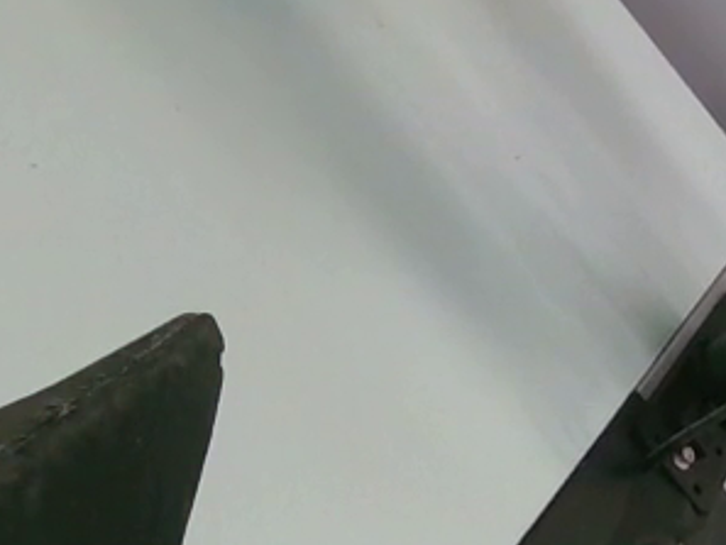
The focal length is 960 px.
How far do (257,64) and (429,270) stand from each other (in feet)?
0.499

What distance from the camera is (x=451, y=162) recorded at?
1.975ft

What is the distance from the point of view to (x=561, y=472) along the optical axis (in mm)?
531

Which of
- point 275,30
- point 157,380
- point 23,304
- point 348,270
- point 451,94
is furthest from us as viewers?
point 451,94

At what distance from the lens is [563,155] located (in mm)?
669

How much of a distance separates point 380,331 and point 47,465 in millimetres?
413

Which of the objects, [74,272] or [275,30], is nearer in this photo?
[74,272]

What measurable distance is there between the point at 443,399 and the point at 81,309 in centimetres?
18.9

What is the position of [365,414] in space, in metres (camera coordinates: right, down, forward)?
(0.003, 0.070, 0.483)

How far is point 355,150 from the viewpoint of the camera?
1.840 feet

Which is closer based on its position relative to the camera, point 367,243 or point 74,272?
point 74,272

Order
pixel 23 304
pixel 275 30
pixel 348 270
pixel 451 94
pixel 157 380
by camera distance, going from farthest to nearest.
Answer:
pixel 451 94, pixel 275 30, pixel 348 270, pixel 23 304, pixel 157 380

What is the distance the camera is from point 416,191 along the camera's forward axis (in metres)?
0.574

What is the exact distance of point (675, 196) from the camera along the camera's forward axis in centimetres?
72.6

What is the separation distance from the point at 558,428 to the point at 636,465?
0.060 meters

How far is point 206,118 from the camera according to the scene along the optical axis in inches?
20.25

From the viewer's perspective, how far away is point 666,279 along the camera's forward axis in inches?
26.30

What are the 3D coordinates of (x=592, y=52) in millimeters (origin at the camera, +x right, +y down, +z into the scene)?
(187, -180, 754)

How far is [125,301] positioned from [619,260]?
0.350 meters

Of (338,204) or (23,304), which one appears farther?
(338,204)

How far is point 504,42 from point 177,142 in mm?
299

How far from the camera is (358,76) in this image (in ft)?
1.940

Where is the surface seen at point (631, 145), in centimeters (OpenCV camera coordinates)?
(21.0, -10.0, 72.4)
